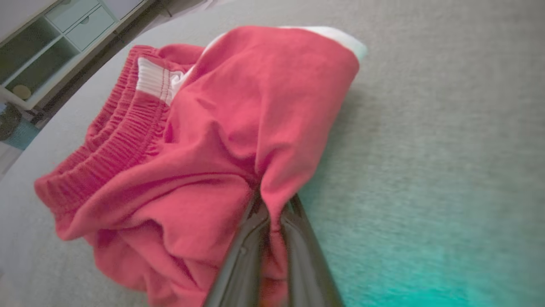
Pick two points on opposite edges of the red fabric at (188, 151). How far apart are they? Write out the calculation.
Physical size ≈ 13.4 cm
Edges: (143, 291), (227, 32)
Size in pixels = √((227 - 143)² + (291 - 32)²) = 272 px
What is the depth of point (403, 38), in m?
0.12
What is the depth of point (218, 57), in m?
0.11
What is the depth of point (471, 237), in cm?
7.0
